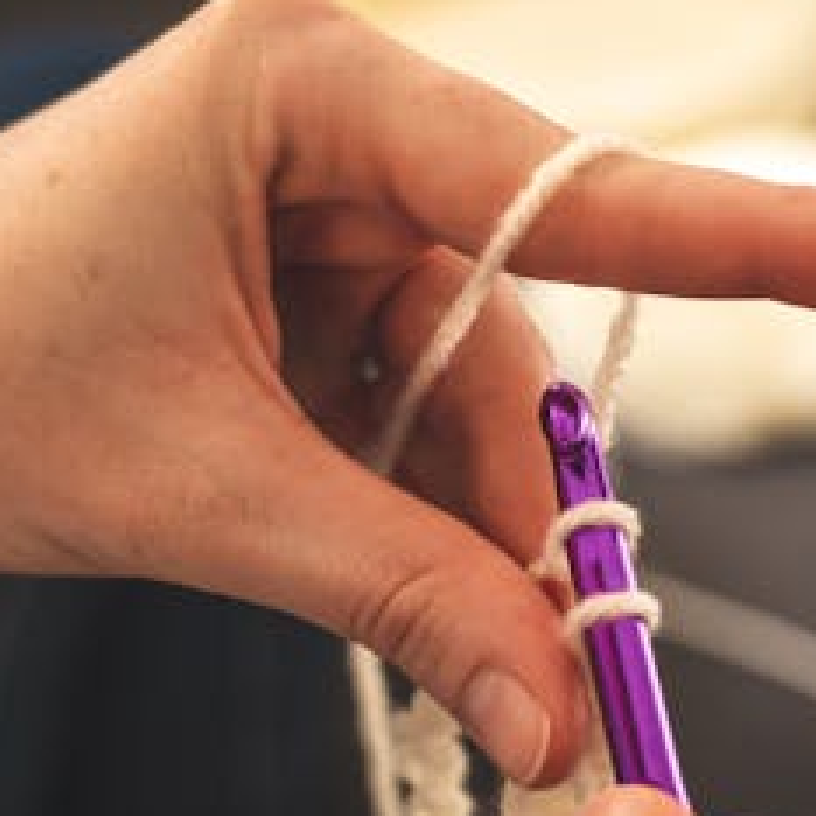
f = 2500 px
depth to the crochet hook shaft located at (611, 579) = 11 inches
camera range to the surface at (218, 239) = 11 inches
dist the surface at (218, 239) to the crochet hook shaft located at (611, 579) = 2 inches
